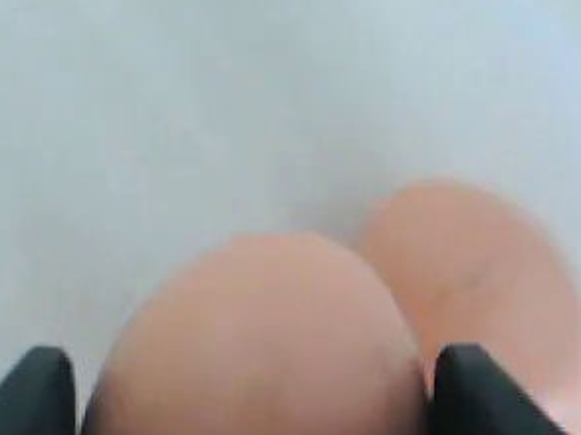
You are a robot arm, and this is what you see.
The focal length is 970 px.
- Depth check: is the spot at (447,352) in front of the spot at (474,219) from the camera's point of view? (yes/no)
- Yes
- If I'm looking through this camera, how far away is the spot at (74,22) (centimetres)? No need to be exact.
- Approximately 20 centimetres
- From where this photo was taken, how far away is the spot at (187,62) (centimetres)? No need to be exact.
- Approximately 21 centimetres
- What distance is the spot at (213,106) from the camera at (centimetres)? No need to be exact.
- Approximately 21 centimetres
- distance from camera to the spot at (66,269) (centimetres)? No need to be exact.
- Approximately 20 centimetres
